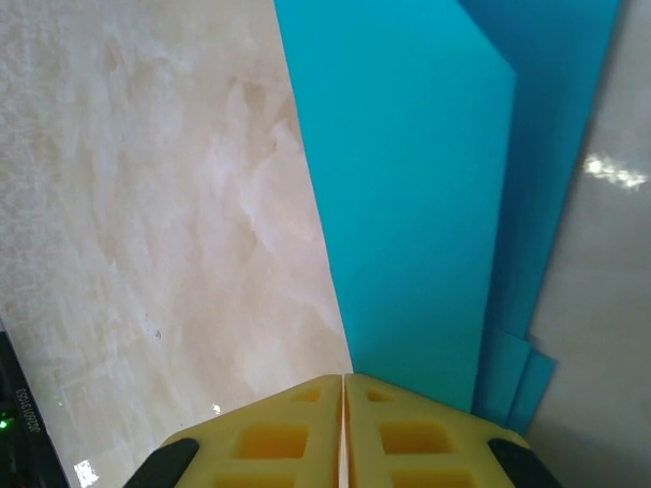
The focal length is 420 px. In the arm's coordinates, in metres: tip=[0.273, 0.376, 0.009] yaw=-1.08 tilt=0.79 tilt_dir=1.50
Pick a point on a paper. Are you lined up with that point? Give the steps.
Paper: pixel (418, 188)
Spot straight below the gripper: (356, 389)
Offset right in the image ≈ 0.018 m
Offset up in the image ≈ 0.045 m
Image right, in the arm's axes = (cos(yaw), sin(yaw)) = (cos(-1.08), sin(-1.08)) = (0.471, -0.882)
Image up, in the arm's axes = (-sin(yaw), cos(yaw)) = (0.882, 0.471)
Move = offset right * image right + offset up * image up = 0.018 * (0.471, -0.882) + 0.045 * (0.882, 0.471) = (0.048, 0.005) m
Goal = tip + move = (0.273, 0.376) + (0.048, 0.005) = (0.321, 0.381) m
Length of the move = sqrt(0.048^2 + 0.005^2) = 0.048 m
Lined up (within 0.02 m)? 0.048 >= 0.02, so no
